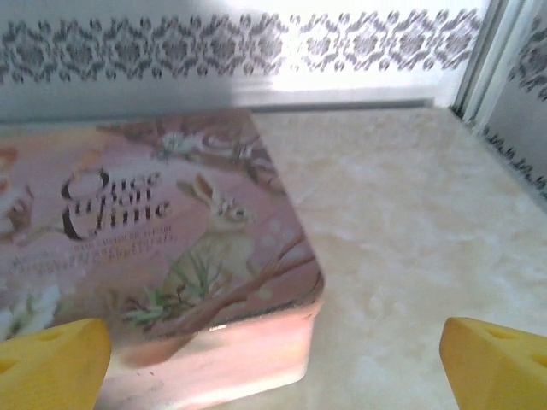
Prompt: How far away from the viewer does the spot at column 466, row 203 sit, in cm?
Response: ~30.2 centimetres

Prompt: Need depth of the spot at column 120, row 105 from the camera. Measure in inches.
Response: ~18.1 inches

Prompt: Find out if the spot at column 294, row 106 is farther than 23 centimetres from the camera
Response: yes

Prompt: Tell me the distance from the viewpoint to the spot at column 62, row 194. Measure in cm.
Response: ~18.7 centimetres

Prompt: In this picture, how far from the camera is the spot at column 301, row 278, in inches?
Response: ~5.5 inches

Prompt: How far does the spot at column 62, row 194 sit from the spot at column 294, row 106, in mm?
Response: ~348 millimetres

